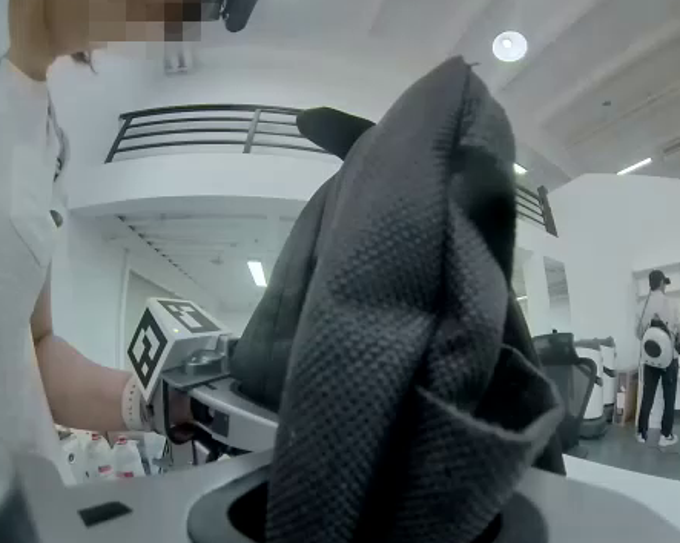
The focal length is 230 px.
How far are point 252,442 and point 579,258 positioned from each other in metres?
4.230

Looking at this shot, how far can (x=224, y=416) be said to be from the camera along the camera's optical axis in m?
0.136

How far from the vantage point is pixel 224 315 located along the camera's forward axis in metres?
5.327

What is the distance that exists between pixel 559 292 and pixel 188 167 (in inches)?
248.18

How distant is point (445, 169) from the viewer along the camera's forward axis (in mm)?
61

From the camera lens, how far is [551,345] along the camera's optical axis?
0.870m

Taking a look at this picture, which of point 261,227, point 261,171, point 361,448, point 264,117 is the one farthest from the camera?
point 261,227

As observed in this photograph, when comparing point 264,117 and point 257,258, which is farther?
point 257,258

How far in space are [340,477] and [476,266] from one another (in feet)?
0.217

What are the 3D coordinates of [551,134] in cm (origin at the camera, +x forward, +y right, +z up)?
(394.1, 477.0, 359.2)

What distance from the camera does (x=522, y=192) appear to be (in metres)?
3.114

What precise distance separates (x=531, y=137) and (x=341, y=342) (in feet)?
19.341

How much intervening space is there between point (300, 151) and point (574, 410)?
2832mm

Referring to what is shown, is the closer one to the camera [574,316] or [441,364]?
[441,364]

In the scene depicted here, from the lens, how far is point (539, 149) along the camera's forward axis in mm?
3547

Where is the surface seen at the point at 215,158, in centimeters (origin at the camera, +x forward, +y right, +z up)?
(180.2, -102.3, 95.1)

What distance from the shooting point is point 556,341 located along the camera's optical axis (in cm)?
85.2

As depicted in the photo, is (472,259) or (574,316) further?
(574,316)

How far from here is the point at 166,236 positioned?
8.803ft

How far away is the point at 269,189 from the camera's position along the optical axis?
1.849 metres

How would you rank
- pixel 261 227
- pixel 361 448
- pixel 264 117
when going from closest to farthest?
1. pixel 361 448
2. pixel 264 117
3. pixel 261 227

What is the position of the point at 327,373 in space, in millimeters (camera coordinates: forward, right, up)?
(52, -3, -24)

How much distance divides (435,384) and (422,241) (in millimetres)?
37
